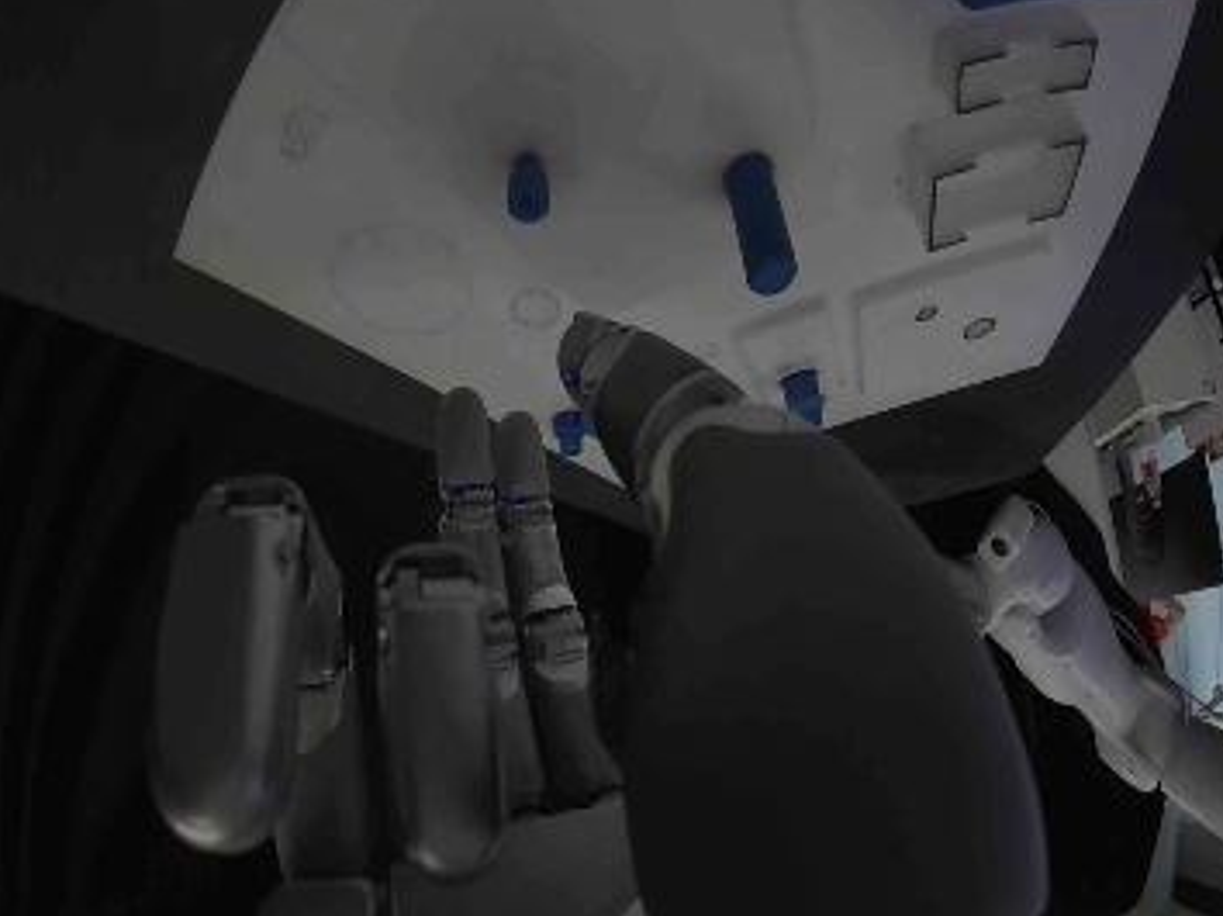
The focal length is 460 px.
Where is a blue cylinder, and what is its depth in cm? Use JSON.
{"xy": [761, 236], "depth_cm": 12.8}
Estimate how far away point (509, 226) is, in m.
0.15
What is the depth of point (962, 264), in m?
0.19
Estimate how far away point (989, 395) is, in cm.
35.2
